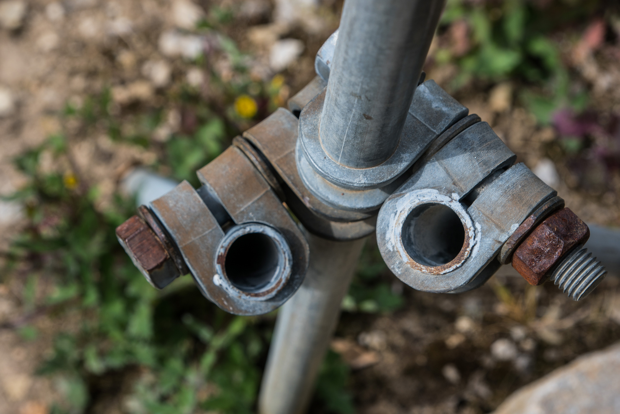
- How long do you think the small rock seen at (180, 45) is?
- about 1.4 inches
